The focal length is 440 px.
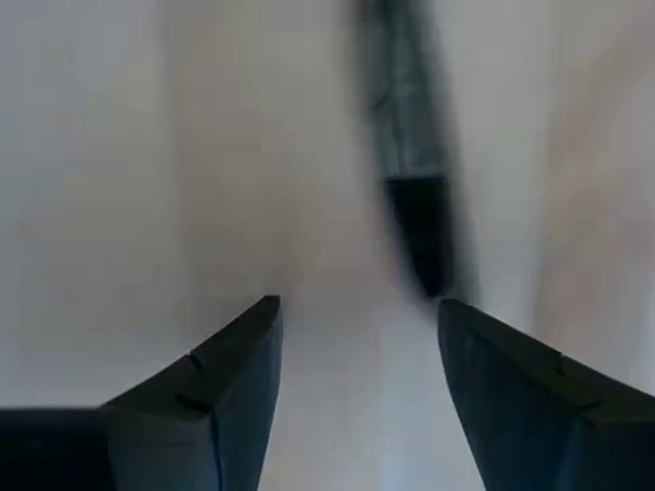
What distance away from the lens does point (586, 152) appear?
0.385 feet

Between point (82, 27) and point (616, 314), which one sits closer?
point (82, 27)

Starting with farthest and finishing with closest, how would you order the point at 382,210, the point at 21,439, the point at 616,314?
the point at 616,314
the point at 382,210
the point at 21,439

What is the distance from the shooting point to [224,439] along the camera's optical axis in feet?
0.204

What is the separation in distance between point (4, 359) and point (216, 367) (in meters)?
0.061

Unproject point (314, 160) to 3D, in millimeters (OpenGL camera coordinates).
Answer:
(-3, 20, -101)

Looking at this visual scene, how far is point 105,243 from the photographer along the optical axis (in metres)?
0.095

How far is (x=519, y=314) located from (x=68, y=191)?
11.7cm

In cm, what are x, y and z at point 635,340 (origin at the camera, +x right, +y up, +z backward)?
(9.6, -3.0, -13.8)

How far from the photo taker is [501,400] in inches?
3.04

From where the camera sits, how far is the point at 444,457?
5.19 inches

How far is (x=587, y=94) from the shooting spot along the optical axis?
4.46 inches

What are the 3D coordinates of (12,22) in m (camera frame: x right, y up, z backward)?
(-0.059, 0.042, -0.082)

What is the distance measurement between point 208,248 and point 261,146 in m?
0.026

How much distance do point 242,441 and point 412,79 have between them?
0.083 m

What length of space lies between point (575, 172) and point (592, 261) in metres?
0.027

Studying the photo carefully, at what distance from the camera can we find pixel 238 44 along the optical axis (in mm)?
92

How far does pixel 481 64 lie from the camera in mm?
105

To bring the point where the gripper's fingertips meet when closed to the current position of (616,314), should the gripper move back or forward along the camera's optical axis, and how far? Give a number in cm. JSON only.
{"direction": "forward", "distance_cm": 2.5}

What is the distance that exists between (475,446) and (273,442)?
54 mm

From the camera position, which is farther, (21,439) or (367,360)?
(367,360)

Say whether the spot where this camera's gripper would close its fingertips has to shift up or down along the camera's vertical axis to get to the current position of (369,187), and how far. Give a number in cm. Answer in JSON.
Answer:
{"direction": "up", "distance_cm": 3.2}

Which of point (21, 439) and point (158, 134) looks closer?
point (21, 439)

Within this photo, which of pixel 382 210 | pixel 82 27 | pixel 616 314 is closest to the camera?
pixel 82 27

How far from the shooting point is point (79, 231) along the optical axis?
9.3 cm

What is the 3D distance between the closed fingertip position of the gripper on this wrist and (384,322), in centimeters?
0.9

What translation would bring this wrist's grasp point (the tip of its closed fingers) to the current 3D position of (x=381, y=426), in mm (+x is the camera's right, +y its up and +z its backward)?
(5, -32, -14)
